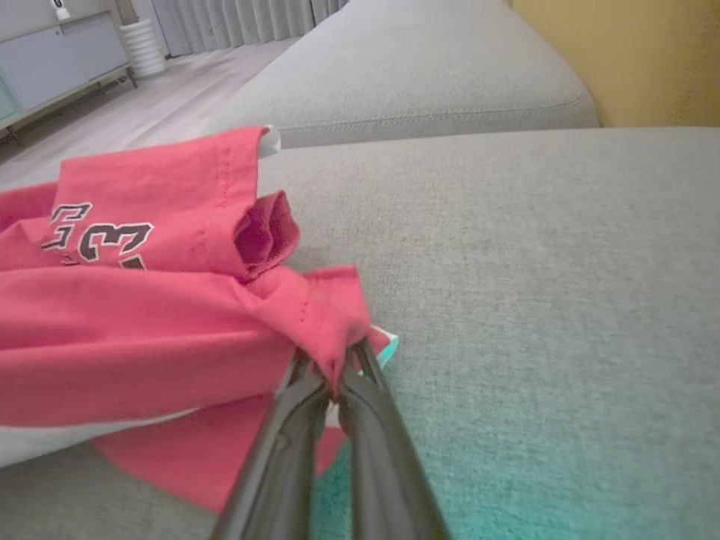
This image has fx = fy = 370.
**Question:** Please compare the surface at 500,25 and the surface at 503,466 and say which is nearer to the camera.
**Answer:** the surface at 503,466

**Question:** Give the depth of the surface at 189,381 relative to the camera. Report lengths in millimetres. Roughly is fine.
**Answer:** about 104 mm

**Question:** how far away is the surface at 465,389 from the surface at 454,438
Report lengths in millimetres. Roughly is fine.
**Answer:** about 17 mm

